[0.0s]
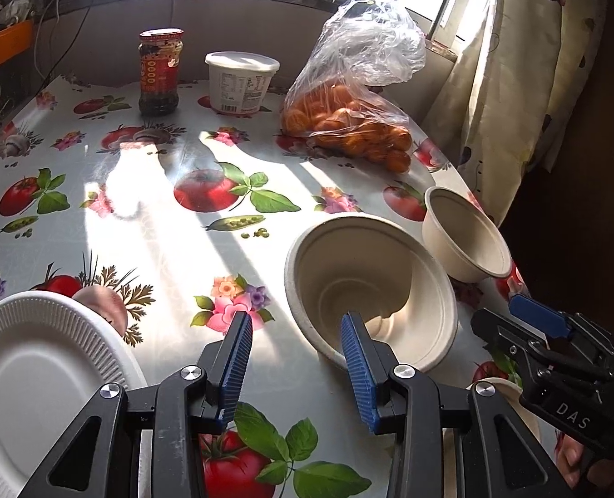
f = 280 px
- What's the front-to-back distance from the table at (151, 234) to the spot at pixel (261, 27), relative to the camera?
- approximately 9 inches
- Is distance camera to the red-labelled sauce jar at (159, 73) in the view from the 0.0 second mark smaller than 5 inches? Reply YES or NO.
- NO
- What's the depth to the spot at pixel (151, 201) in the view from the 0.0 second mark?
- approximately 9 inches
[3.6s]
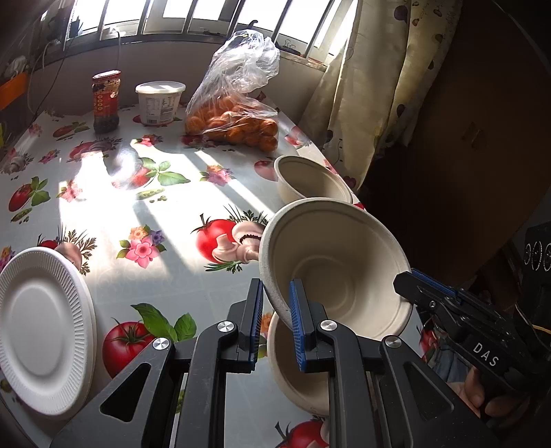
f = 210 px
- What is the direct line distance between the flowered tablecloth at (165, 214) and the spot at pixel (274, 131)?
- approximately 11 inches
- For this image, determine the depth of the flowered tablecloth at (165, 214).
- approximately 10 inches
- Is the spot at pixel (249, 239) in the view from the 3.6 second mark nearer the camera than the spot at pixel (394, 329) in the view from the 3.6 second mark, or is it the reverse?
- the spot at pixel (394, 329) in the view from the 3.6 second mark
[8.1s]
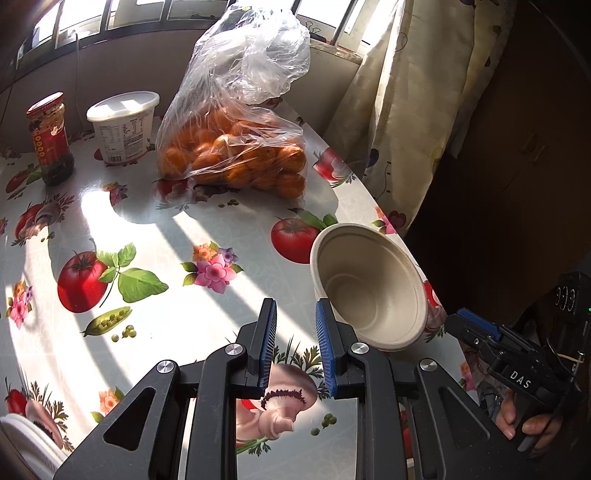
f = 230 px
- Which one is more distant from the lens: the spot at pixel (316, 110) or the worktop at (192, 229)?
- the spot at pixel (316, 110)
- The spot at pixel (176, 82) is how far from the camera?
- approximately 14 inches
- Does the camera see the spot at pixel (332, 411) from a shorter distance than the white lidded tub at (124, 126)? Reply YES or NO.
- YES
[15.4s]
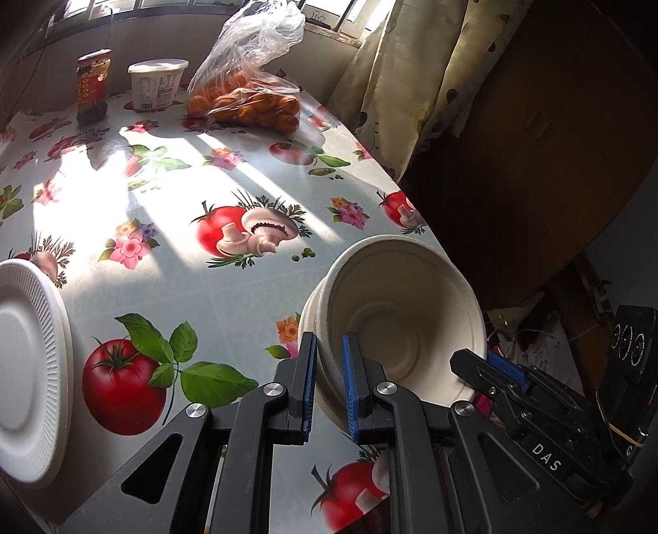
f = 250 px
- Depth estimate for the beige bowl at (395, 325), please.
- approximately 8 inches
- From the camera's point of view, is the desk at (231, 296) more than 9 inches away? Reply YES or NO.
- NO
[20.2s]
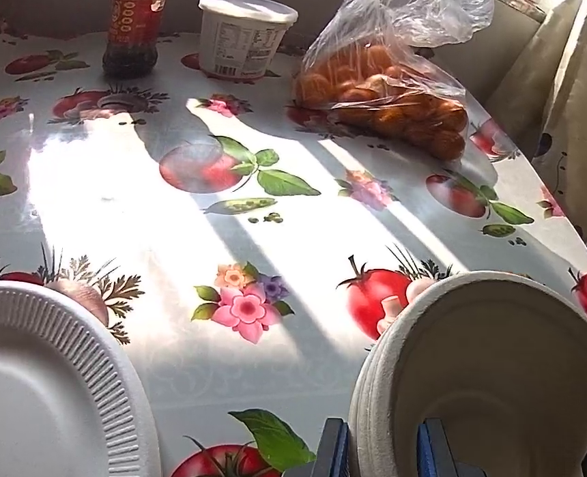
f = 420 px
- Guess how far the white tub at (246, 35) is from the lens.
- approximately 17 inches
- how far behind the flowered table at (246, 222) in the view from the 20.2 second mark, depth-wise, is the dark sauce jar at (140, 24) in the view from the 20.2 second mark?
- approximately 4 inches
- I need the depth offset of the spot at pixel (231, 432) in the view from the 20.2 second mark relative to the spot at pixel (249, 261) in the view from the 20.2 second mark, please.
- approximately -3 inches
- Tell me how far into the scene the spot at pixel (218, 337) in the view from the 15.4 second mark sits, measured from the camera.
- approximately 7 inches
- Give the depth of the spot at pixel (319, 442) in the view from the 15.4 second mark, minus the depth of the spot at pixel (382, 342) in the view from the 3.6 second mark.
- 3 inches
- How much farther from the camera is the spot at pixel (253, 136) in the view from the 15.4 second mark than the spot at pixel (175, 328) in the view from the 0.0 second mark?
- 7 inches
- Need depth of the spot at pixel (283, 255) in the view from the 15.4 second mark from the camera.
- approximately 9 inches
